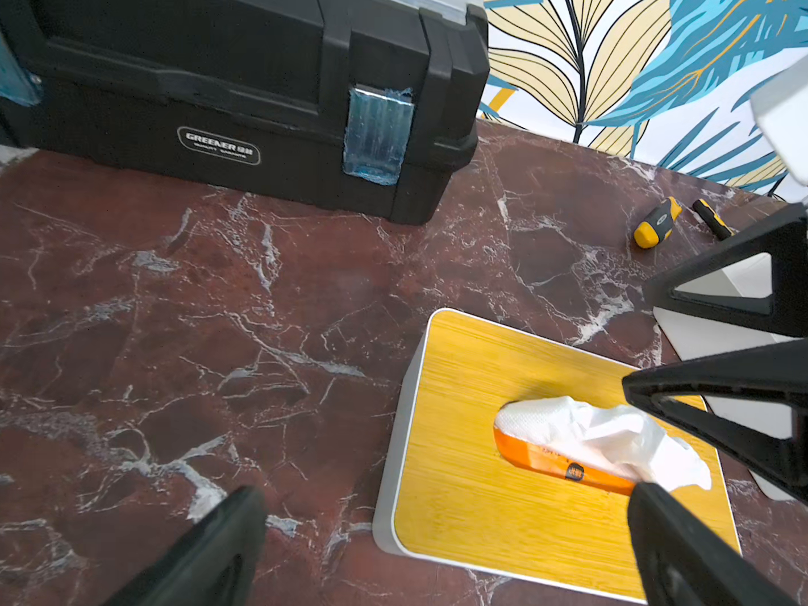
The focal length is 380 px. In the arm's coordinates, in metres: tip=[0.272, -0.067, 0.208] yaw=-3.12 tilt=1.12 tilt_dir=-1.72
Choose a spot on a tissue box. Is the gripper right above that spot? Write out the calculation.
Tissue box: at (467, 510)
Spot straight below the gripper: (343, 547)
Error right in the picture: about 0.048 m
Error up in the picture: about 0.011 m
Picture right, in the arm's axes = (cos(yaw), sin(yaw)) = (cos(-3.12), sin(-3.12)) = (-1.000, -0.022)
Picture up, in the arm's axes = (-sin(yaw), cos(yaw)) = (0.022, -1.000)
Move = error right * picture right + error up * picture up = 0.048 * (-1.000, -0.022) + 0.011 * (0.022, -1.000) = (-0.048, -0.012) m
New position = tip + move = (0.272, -0.067) + (-0.048, -0.012) = (0.224, -0.079) m
Distance to move = sqrt((-0.048)^2 + (-0.012)^2) = 0.049 m
Lined up (within 0.02 m)? 0.049 >= 0.02, so no
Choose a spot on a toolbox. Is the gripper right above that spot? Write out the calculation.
Toolbox: at (282, 70)
Spot straight below the gripper: (343, 547)
Error right in the picture: about -0.098 m
Error up in the picture: about 0.250 m
Picture right, in the arm's axes = (cos(yaw), sin(yaw)) = (cos(-3.12), sin(-3.12)) = (-1.000, -0.022)
Picture up, in the arm's axes = (-sin(yaw), cos(yaw)) = (0.022, -1.000)
Move = error right * picture right + error up * picture up = -0.098 * (-1.000, -0.022) + 0.250 * (0.022, -1.000) = (0.104, -0.248) m
New position = tip + move = (0.272, -0.067) + (0.104, -0.248) = (0.376, -0.315) m
Distance to move = sqrt(0.104^2 + (-0.248)^2) = 0.269 m
Lined up (within 0.02 m)? 0.269 >= 0.02, so no
